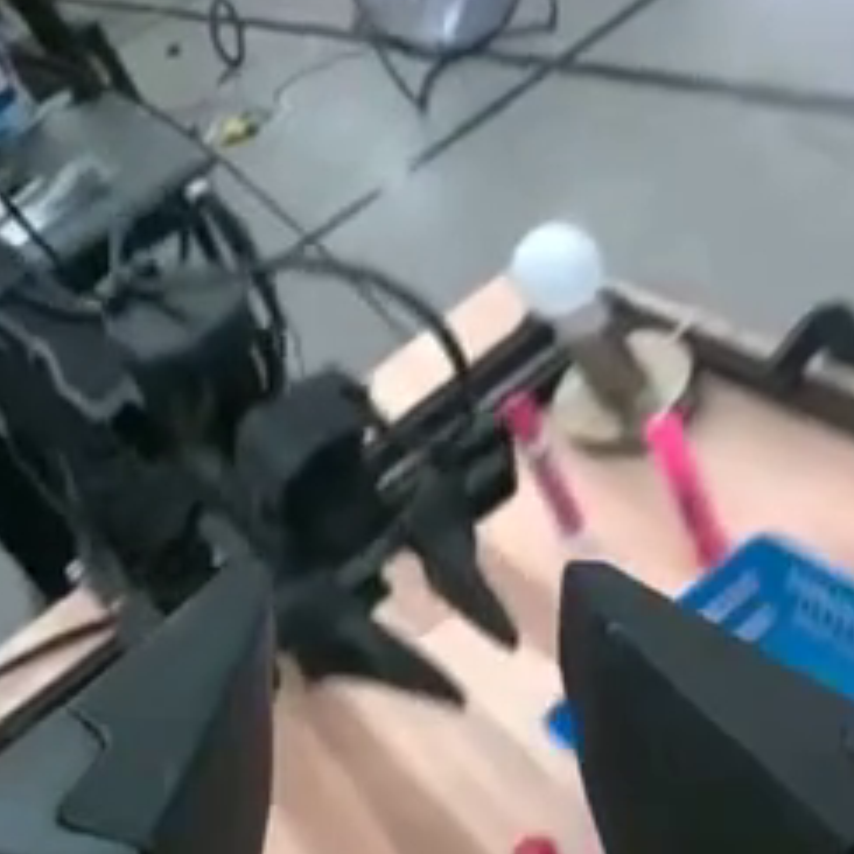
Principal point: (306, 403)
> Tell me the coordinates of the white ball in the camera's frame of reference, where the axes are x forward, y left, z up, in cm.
(69.4, -15.3, 8.1)
